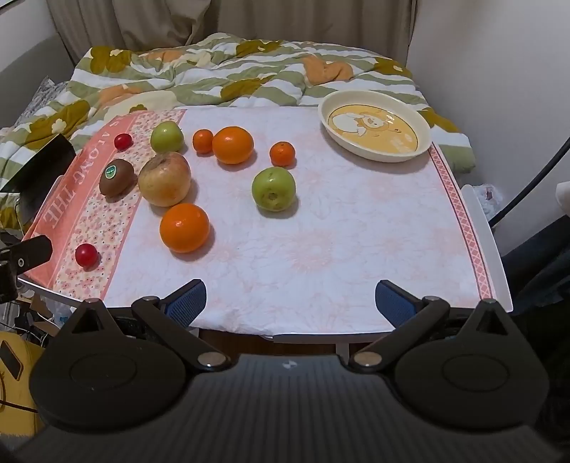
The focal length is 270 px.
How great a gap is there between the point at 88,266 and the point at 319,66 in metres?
1.007

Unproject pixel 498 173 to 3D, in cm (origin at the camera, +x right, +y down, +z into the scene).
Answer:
(71.1, -16.4, 68.5)

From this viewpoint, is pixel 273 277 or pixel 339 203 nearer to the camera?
pixel 273 277

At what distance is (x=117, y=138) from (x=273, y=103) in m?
0.482

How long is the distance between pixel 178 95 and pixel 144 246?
723mm

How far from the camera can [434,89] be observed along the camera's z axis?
1005mm

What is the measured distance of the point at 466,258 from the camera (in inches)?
11.55

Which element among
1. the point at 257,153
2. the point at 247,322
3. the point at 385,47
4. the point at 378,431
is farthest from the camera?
the point at 385,47

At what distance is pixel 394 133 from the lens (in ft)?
1.417

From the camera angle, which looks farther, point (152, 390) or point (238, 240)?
point (238, 240)

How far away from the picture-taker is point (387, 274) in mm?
289

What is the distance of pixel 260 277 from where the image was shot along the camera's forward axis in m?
0.283

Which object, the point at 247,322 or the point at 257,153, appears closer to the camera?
the point at 247,322

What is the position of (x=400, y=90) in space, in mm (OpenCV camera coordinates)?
(429, -505, 876)

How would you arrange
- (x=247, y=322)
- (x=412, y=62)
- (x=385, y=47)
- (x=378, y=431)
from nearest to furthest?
1. (x=378, y=431)
2. (x=247, y=322)
3. (x=412, y=62)
4. (x=385, y=47)

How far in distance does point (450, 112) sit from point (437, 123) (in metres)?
0.471

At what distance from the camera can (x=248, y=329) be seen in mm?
248

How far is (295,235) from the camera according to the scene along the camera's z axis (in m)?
0.315

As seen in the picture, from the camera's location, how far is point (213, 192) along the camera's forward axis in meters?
0.350

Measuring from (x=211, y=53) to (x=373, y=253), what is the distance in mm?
1185

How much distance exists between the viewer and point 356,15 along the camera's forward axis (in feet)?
3.764

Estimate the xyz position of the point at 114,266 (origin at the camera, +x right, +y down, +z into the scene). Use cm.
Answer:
(-21.9, 5.7, 28.0)

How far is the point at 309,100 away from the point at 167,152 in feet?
2.179
